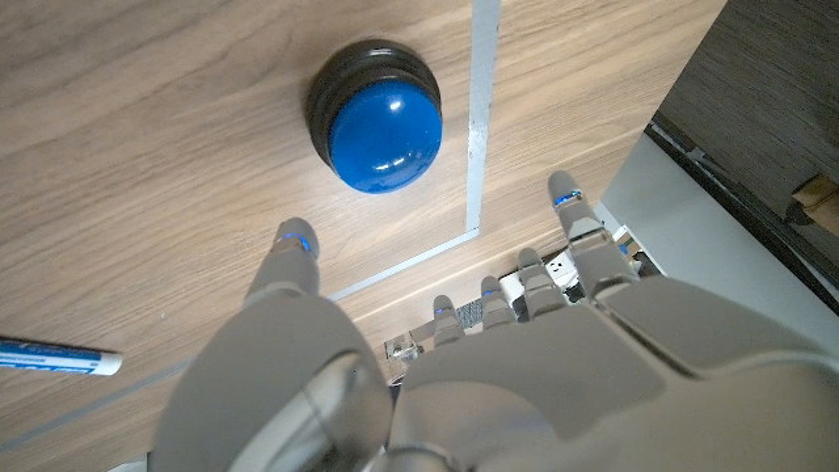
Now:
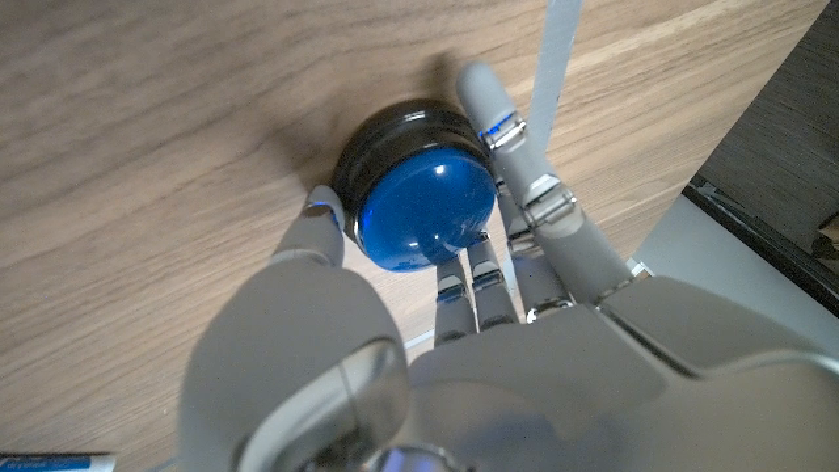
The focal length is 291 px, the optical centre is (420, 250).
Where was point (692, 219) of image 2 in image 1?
[679, 184]
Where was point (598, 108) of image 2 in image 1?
[540, 41]
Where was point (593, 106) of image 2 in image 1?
[534, 39]
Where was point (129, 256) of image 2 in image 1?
[120, 152]
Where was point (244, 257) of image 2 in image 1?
[221, 165]
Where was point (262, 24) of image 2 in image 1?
out of view
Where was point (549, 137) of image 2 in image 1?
[495, 67]
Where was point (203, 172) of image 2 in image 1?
[178, 76]
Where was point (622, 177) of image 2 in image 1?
[574, 117]
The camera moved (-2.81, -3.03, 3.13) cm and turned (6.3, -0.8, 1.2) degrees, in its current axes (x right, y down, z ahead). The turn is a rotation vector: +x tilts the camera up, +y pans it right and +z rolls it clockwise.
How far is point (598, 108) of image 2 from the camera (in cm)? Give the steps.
In image 1: (540, 41)
Lens distortion: small, but non-square pixels can throw off triangulation
Estimated depth ≈ 18.1 cm
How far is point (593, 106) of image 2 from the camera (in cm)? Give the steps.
In image 1: (534, 39)
Lens distortion: small, but non-square pixels can throw off triangulation
Estimated depth ≈ 17.9 cm
